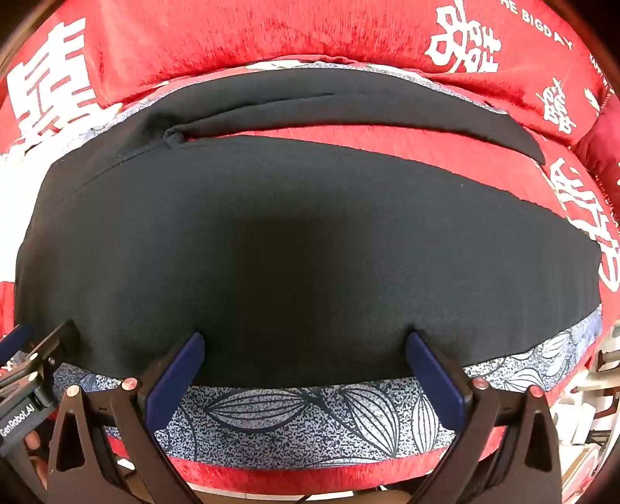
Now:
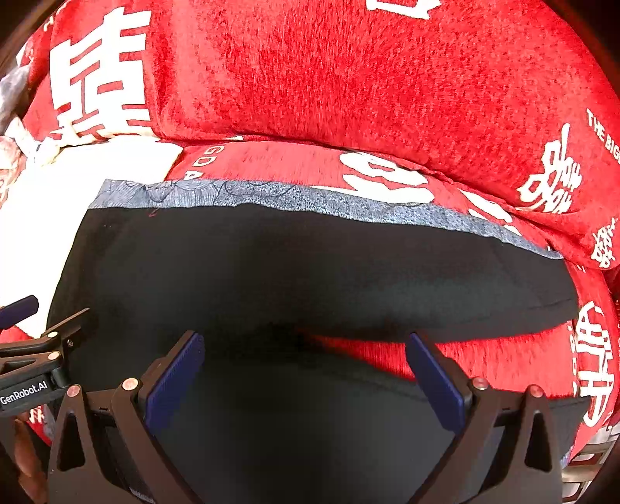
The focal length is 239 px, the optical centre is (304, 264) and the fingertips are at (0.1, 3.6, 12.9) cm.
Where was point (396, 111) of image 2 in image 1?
[278, 15]
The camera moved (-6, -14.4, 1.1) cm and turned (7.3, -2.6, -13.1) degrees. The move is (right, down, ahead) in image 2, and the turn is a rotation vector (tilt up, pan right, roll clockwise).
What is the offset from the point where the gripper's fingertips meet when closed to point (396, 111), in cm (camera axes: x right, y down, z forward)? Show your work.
In image 1: (278, 15)
Lens distortion: too large to triangulate
Depth ≈ 22.9 cm
Right of the camera ≈ 11.2 cm
Down from the camera ≈ -18.5 cm
From the fingertips = (right, down, depth) - fingertips = (11.2, -18.5, 22.9) - (0.1, 3.6, 12.9) = (11.1, -22.1, 10.0) cm
Is that point where the fingertips would close? no
